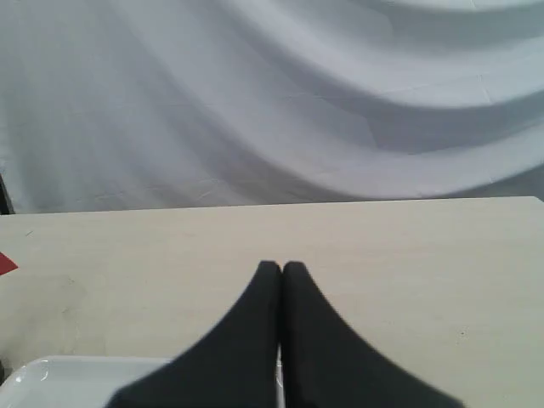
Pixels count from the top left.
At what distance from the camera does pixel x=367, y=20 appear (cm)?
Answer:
110.4 centimeters
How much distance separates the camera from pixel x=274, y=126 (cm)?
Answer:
122.0 centimeters
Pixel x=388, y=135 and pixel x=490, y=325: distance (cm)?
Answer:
84.6 centimeters
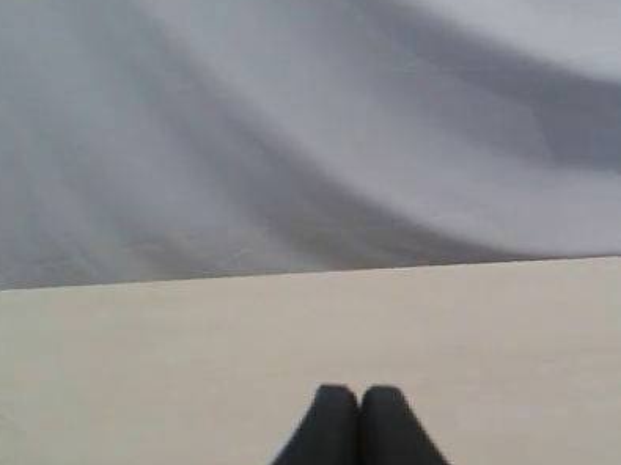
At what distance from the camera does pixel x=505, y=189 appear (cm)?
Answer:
123.9 centimeters
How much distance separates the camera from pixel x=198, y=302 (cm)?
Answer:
70.0 centimeters
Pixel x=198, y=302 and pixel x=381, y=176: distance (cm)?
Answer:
60.7 centimeters
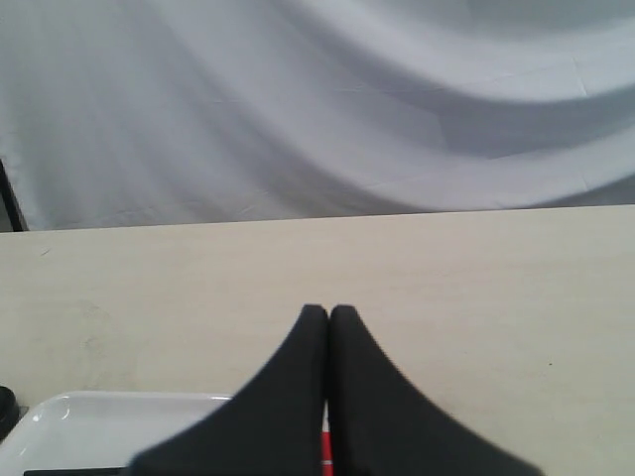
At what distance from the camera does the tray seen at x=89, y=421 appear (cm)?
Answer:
39.4 centimeters
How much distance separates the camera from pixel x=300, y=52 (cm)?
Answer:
113.4 centimeters
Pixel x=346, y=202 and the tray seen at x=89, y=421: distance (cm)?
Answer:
95.8 centimeters
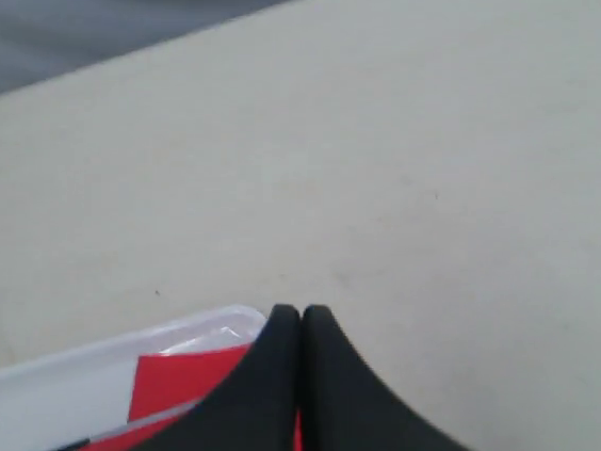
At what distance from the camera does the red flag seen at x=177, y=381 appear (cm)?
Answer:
37.1 centimeters
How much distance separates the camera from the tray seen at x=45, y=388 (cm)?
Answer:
38.5 centimeters
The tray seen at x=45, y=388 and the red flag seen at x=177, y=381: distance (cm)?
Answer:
10.1 centimeters
